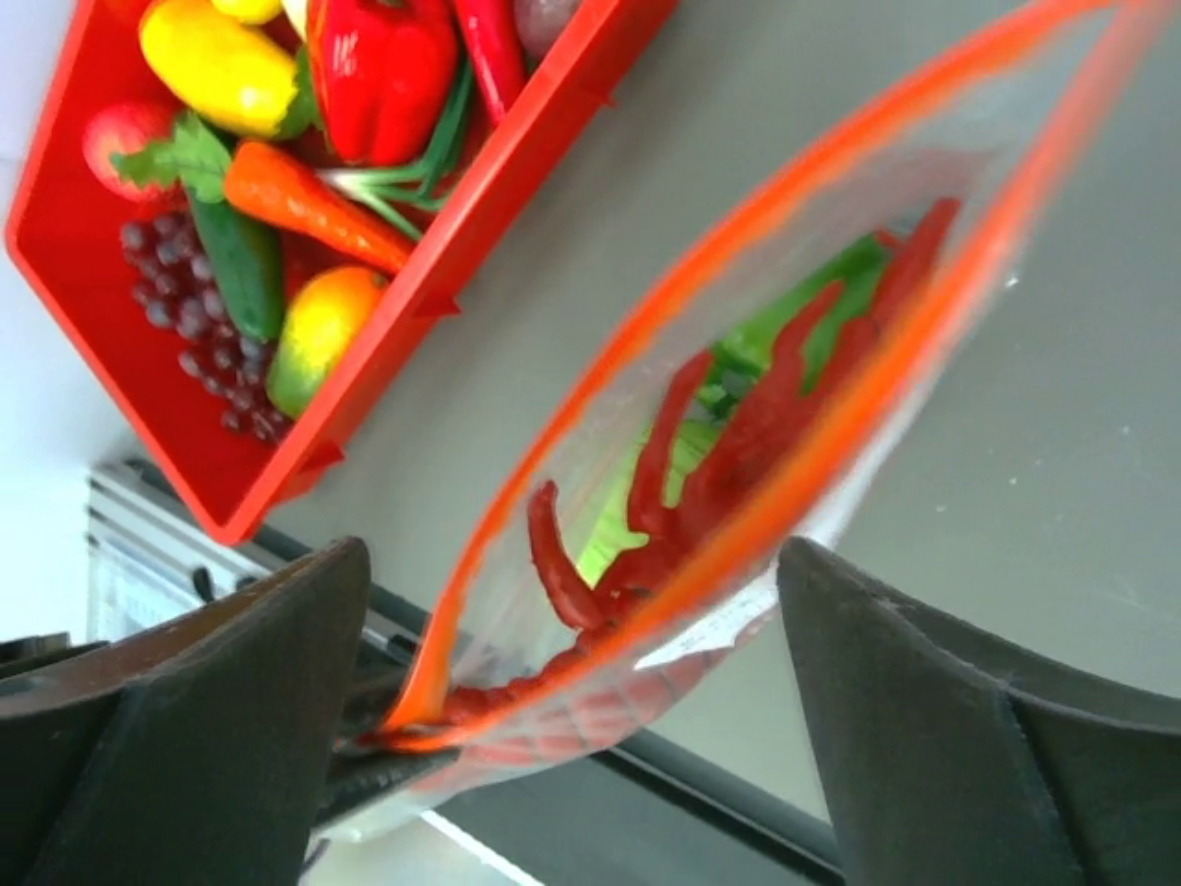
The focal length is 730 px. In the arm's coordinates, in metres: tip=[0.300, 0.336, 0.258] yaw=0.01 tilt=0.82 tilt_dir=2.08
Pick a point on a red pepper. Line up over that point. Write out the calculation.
Red pepper: pixel (382, 54)
Going straight down, the gripper lands at: (796, 417)
Gap right in the image ≈ -0.188 m
Gap up in the image ≈ 0.172 m
Image right, in the arm's axes = (cos(yaw), sin(yaw)) = (cos(0.01), sin(0.01)) = (1.000, 0.010)
Image up, in the arm's axes = (-sin(yaw), cos(yaw)) = (-0.010, 1.000)
Move = gap right * image right + gap up * image up = -0.188 * (1.000, 0.010) + 0.172 * (-0.010, 1.000) = (-0.190, 0.170) m
Target = tip + move = (0.300, 0.336) + (-0.190, 0.170) = (0.110, 0.506) m
Length of the move = sqrt((-0.190)^2 + 0.170^2) = 0.255 m
Lined up already (within 0.02 m)? 0.255 >= 0.02, so no
